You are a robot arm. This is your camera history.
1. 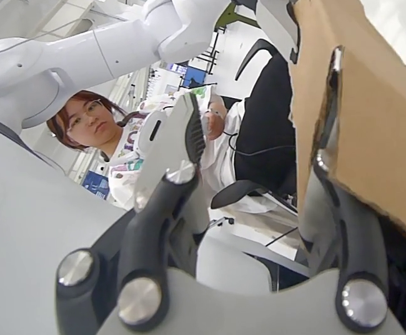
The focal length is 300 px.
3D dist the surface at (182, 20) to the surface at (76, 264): 0.46 m.
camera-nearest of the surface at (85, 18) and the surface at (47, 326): The surface at (47, 326).
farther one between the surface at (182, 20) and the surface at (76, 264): The surface at (182, 20).
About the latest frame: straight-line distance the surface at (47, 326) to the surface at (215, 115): 0.65 m.
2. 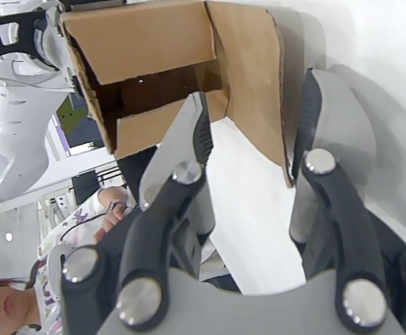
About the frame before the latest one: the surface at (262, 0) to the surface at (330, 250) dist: 0.16 m.
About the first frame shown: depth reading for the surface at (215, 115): 0.92 m.
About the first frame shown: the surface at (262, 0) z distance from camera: 0.17 m.
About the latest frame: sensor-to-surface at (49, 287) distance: 1.01 m.
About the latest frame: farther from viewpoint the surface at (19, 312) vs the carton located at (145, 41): The surface at (19, 312).
